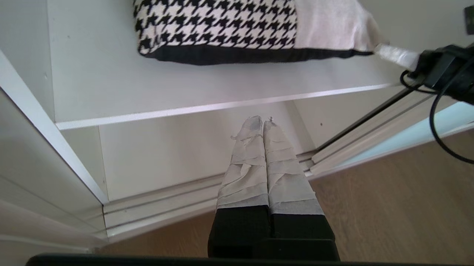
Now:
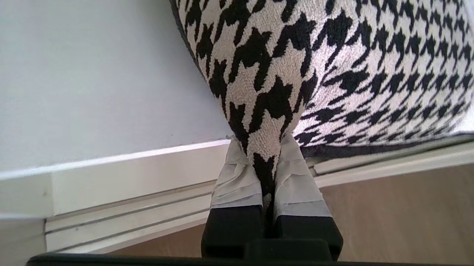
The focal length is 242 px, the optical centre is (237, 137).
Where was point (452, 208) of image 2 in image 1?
[457, 192]
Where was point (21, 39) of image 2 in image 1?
[117, 64]
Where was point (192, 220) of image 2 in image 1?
[212, 204]
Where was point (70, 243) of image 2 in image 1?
[121, 221]
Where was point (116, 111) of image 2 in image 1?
[163, 94]
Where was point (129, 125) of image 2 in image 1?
[169, 101]
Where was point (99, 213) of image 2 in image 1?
[140, 199]
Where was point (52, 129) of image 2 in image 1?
[134, 103]
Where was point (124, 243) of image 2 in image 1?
[161, 222]
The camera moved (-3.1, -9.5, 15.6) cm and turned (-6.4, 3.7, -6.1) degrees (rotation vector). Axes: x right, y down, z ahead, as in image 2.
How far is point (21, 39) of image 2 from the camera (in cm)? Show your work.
Same point in image 1: (117, 64)
Lens distortion: small
Without the rotation = (117, 64) rotated by (6.4, -3.7, 6.1) degrees = (102, 16)
Parallax in x = 102 − 21 = 81 px
Pixels from centre = 102 − 237 = -135 px
Depth = (focal length × move right − pixels from centre × move ahead) / parallax = (242 × (-3.1) − (-135) × 15.6) / 81 = (-750.2 − (-2106)) / 81 = 1355.8 / 81 = 16.7 cm
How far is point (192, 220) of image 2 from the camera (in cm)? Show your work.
Same point in image 1: (212, 204)
Lens distortion: small
Without the rotation = (212, 204) rotated by (6.4, -3.7, 6.1) degrees = (191, 172)
Parallax in y = 172 − 220 = -48 px
Pixels from centre = 172 − 137 = 35 px
Depth = (focal length × move down − pixels from centre × move ahead) / parallax = (242 × (-9.5) − 35 × 15.6) / (-48) = (-2299 − 546) / (-48) = -2845 / (-48) = 59.3 cm
